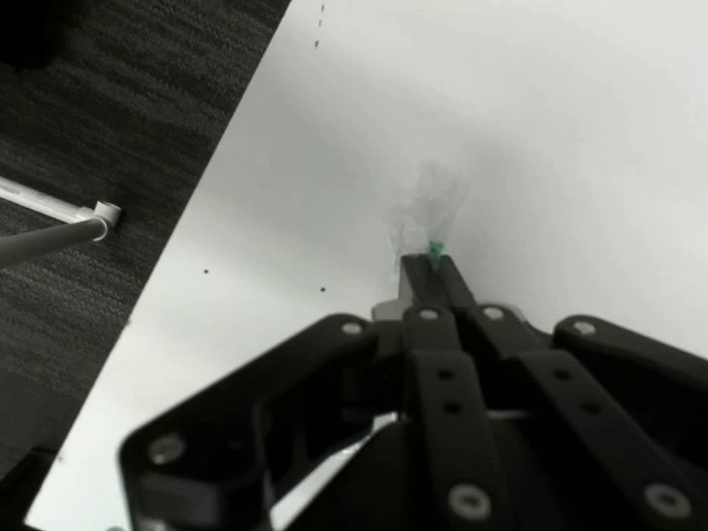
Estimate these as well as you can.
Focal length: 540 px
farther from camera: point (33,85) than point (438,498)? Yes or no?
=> Yes.
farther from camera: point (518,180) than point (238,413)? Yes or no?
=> Yes.
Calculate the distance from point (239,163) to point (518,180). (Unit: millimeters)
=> They're about 109 millimetres apart.
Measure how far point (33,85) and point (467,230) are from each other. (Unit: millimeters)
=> 952 millimetres
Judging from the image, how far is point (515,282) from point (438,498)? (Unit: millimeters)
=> Around 164 millimetres.
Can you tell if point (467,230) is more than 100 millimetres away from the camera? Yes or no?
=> Yes.
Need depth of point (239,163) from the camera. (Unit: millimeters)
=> Somewhere near 200 millimetres.
